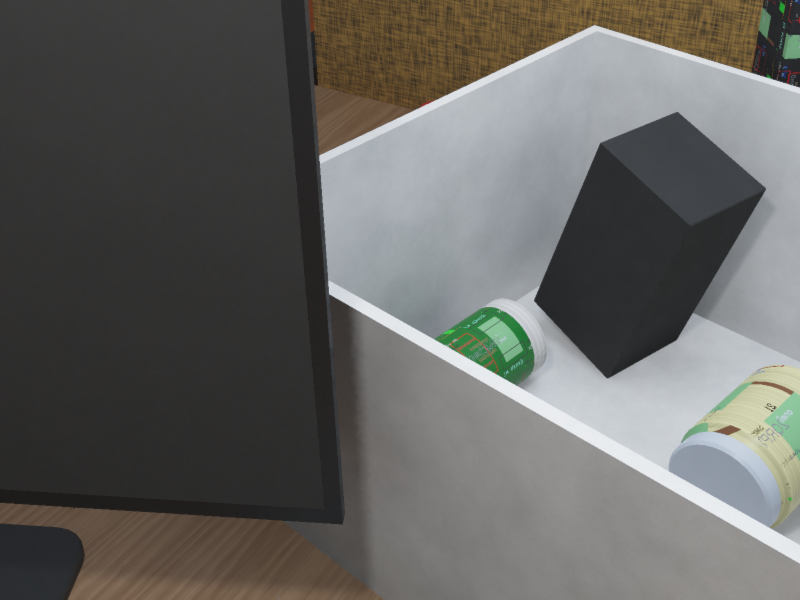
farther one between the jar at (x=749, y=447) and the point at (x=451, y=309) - the point at (x=451, y=309)
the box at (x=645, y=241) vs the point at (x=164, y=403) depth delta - 22.8 centimeters
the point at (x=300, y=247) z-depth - 49.4 centimeters
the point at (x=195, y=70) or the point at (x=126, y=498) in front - the point at (x=195, y=70)
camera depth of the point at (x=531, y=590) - 58.3 centimeters
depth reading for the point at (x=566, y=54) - 87.1 centimeters
